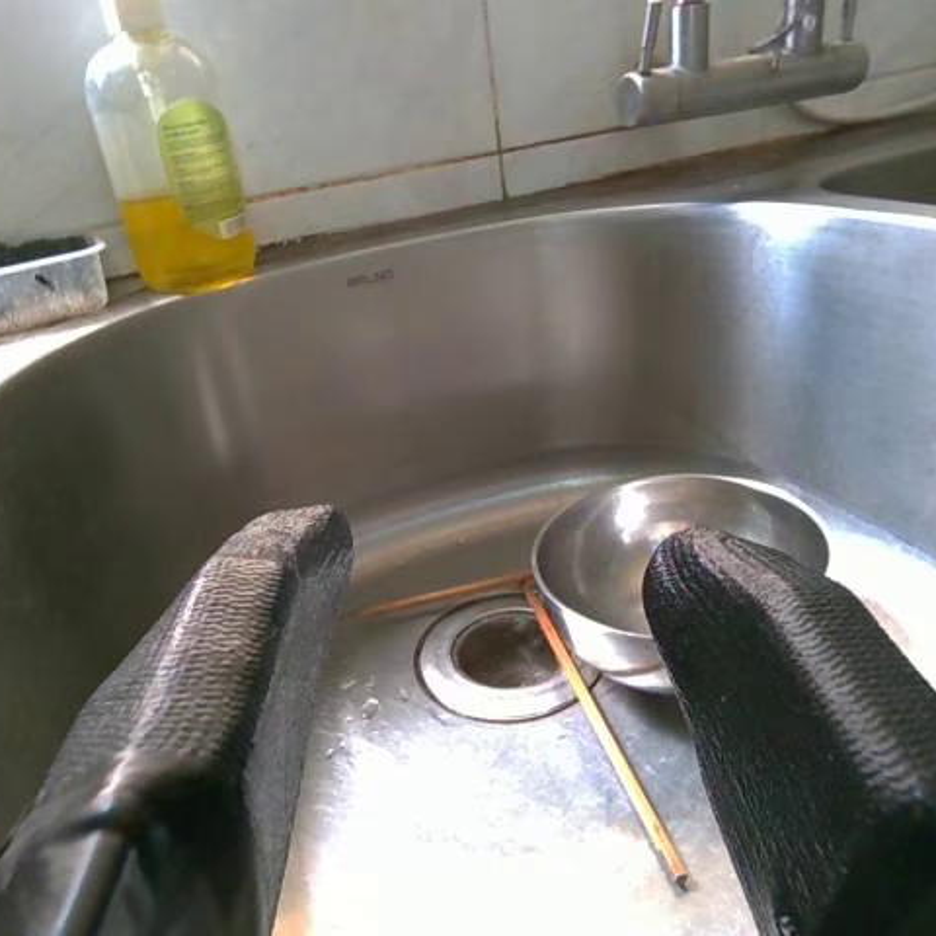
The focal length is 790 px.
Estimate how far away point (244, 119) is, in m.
0.470
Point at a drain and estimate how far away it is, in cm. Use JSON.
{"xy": [486, 662], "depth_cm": 43.8}
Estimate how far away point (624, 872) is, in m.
0.317
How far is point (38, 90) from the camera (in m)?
0.428
